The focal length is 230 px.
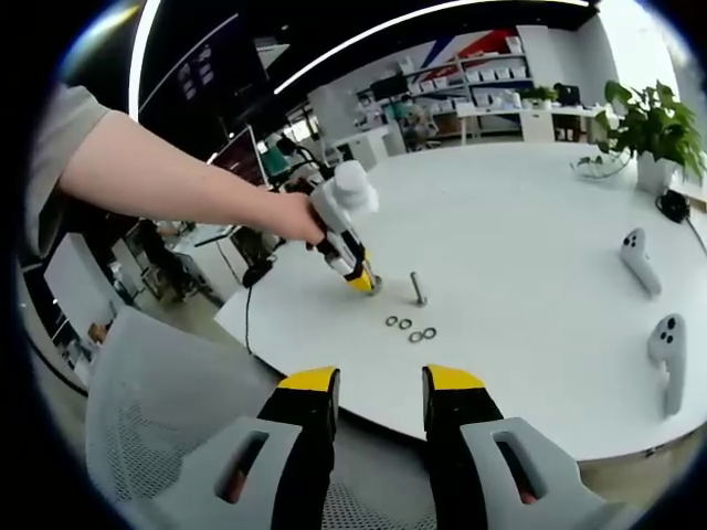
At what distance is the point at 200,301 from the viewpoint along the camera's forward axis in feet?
8.84

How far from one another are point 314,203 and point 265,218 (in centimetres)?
6.5

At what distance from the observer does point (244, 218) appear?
253 mm

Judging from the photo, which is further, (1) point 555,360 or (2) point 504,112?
(2) point 504,112

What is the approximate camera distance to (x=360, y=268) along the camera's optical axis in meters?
0.35

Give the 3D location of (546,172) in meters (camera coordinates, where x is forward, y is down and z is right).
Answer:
(0.536, -0.287, 0.541)

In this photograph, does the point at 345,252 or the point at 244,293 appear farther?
the point at 244,293

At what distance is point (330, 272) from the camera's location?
0.51m

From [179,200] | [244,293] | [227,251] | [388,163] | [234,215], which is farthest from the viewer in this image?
[227,251]

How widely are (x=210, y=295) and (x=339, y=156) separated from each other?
3.01 metres

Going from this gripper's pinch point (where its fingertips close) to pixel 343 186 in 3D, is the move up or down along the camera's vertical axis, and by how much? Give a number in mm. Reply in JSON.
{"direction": "up", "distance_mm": 148}

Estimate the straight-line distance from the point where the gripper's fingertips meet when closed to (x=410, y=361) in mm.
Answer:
173

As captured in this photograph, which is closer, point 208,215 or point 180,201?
point 180,201

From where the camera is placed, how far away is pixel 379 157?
341.3 centimetres

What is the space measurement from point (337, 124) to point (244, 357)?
6.24 metres

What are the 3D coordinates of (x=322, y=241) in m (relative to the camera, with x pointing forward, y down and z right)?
(0.310, -0.032, -0.067)

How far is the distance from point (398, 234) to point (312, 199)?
285 mm

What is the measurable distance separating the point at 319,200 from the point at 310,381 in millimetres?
236

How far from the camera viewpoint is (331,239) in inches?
12.11

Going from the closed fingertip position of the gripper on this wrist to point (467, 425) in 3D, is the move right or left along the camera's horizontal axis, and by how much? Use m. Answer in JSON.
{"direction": "right", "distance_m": 0.020}

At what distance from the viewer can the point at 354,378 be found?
289mm

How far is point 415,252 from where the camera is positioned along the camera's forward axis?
46.0cm

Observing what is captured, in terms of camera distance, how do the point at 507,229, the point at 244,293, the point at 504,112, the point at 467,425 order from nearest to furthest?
the point at 467,425, the point at 507,229, the point at 244,293, the point at 504,112

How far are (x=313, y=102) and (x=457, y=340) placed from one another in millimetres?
6822

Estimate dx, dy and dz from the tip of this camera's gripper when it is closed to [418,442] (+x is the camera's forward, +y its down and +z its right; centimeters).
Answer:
(6.9, 13.7, 3.9)

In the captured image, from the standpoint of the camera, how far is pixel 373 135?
3.31 m

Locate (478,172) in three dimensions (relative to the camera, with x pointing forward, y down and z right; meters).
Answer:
(0.676, -0.306, 0.354)
